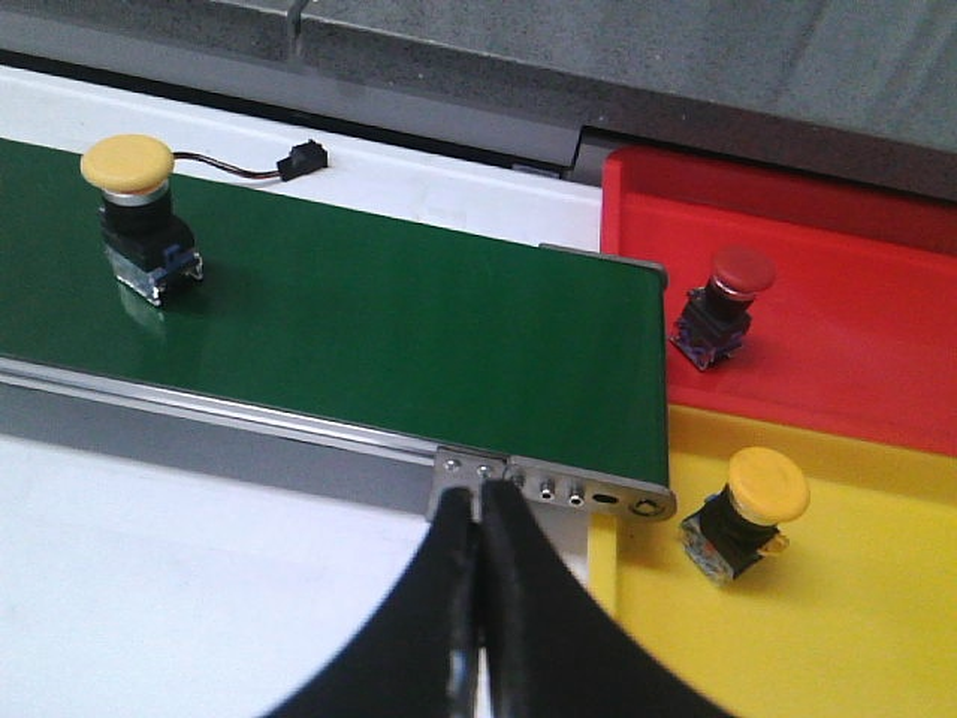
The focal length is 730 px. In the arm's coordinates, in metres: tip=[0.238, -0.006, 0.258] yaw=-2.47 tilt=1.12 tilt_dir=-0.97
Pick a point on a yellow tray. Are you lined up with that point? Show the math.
Yellow tray: at (839, 627)
Going straight down, the gripper lands: below the image
Error right in the image ≈ 0.211 m
Error up in the image ≈ 0.095 m
Image right, in the arm's axes = (cos(yaw), sin(yaw)) = (cos(-2.47), sin(-2.47)) = (-0.783, -0.622)
Image up, in the arm's axes = (-sin(yaw), cos(yaw)) = (0.622, -0.783)
Move = error right × image right + error up × image up = 0.211 × (-0.783, -0.622) + 0.095 × (0.622, -0.783) = (-0.106, -0.206) m
Target = tip + move = (0.238, -0.006) + (-0.106, -0.206) = (0.132, -0.212) m
Distance to move = √((-0.106)² + (-0.206)²) = 0.232 m
Lined up (within 0.02 m)? 0.232 ≥ 0.02, so no
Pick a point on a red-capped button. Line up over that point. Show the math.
Red-capped button: at (742, 268)
Going straight down, the gripper lands: below the image
Error right in the image ≈ 0.176 m
Error up in the image ≈ 0.271 m
Image right, in the arm's axes = (cos(yaw), sin(yaw)) = (cos(-2.47), sin(-2.47)) = (-0.783, -0.622)
Image up, in the arm's axes = (-sin(yaw), cos(yaw)) = (0.622, -0.783)
Move = error right × image right + error up × image up = 0.176 × (-0.783, -0.622) + 0.271 × (0.622, -0.783) = (0.031, -0.322) m
Target = tip + move = (0.238, -0.006) + (0.031, -0.322) = (0.269, -0.328) m
Distance to move = √(0.031² + (-0.322)²) = 0.323 m
Already lined up (within 0.02 m)? 0.323 ≥ 0.02, so no
